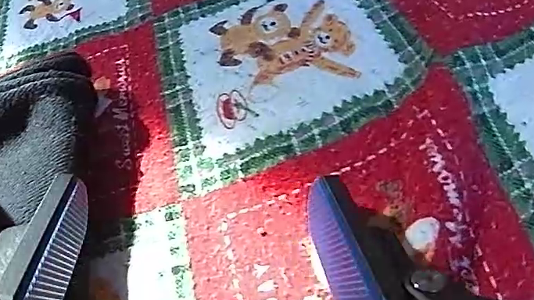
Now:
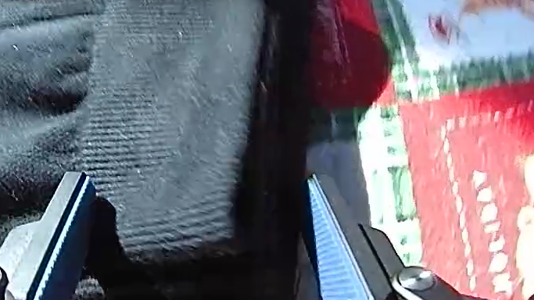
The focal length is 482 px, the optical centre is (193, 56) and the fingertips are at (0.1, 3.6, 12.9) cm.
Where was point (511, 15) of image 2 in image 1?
[309, 72]
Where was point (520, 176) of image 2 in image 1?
[305, 261]
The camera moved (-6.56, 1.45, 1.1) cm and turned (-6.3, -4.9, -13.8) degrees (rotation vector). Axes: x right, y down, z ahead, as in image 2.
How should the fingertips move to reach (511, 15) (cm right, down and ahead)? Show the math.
In image 1: (309, 72)
Lens distortion: too large to triangulate
Depth by eye ~ 15.2 cm
Right of the camera ~ 11.9 cm
Down from the camera ~ -1.5 cm
Offset = (right, down, depth) - fingertips = (11.9, -1.5, 15.2) - (0.1, 3.6, 12.9) = (11.8, -5.1, 2.3) cm
If I closed now, would that point be between the fingertips? no
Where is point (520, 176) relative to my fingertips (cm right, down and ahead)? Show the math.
In image 1: (305, 261)
Lens distortion: too large to triangulate
Depth by eye ~ 11.2 cm
Right of the camera ~ 9.4 cm
Down from the camera ~ 3.4 cm
Offset = (right, down, depth) - fingertips = (9.4, 3.4, 11.2) - (0.1, 3.6, 12.9) = (9.3, -0.2, -1.7) cm
If I closed now, would that point be between the fingertips? no
